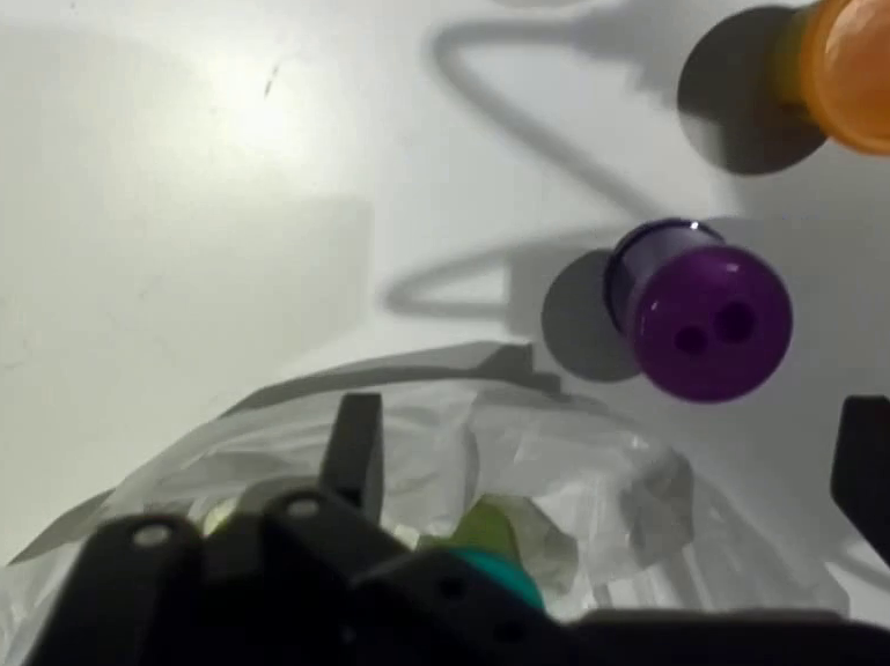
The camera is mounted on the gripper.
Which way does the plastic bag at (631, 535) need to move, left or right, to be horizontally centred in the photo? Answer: Left
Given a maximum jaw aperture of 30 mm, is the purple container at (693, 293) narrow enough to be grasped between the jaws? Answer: No
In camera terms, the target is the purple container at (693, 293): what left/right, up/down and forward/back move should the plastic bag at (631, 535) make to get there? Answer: Right by 9 mm, up by 77 mm, back by 38 mm
